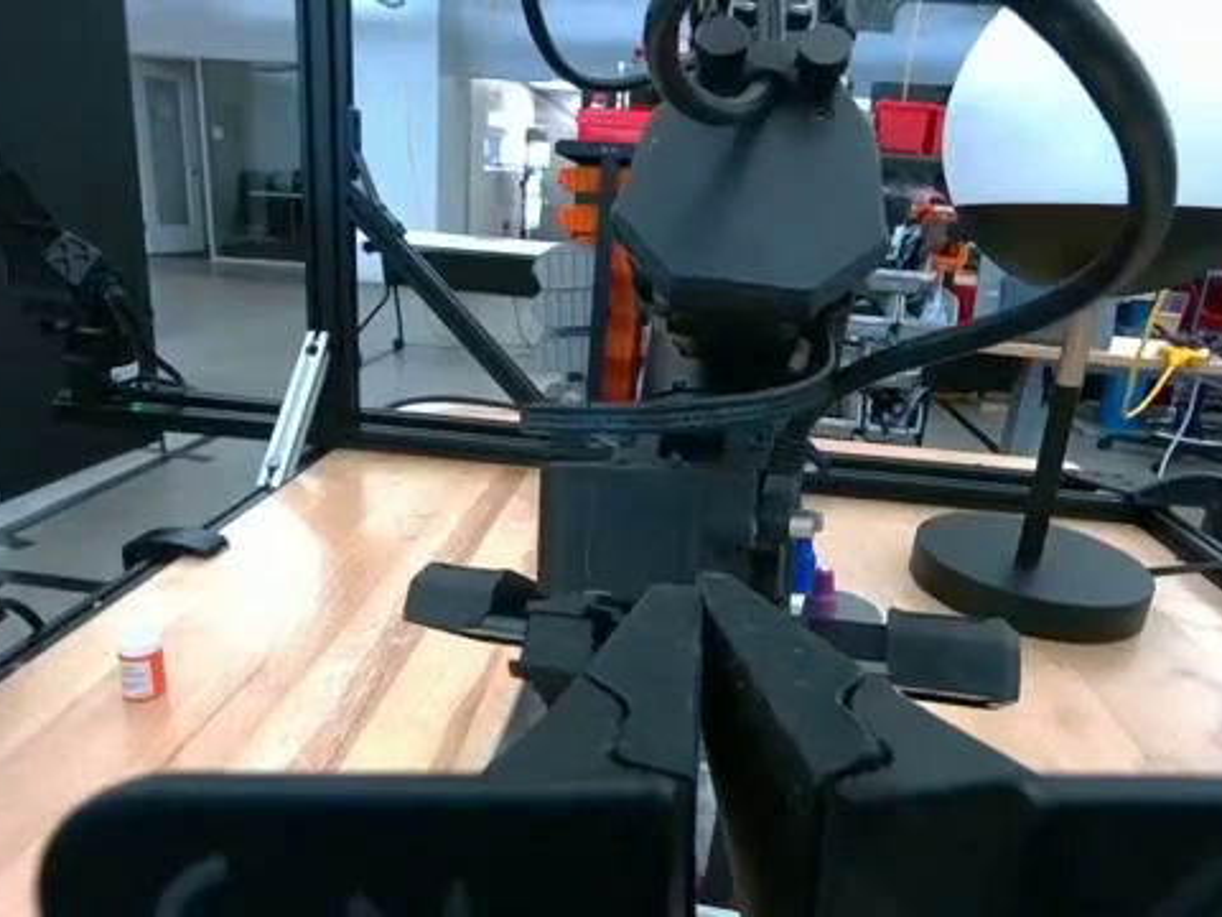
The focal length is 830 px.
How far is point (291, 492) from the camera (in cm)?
66.0
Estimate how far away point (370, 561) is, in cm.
55.1
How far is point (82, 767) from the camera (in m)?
0.347
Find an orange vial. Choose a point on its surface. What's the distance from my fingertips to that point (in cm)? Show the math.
Where the fingertips would meet: pixel (695, 604), depth ≈ 10.9 cm
Orange vial: pixel (138, 638), depth ≈ 38.7 cm
Forward = object depth - fingertip depth = 38.7 - 10.9 = 27.8 cm
Right of the fingertips ≈ -23.5 cm
Down from the fingertips ≈ 6.3 cm
Total distance = √(forward² + right² + down²) = √(27.8² + (-23.5)² + 6.3²) = 36.9 cm
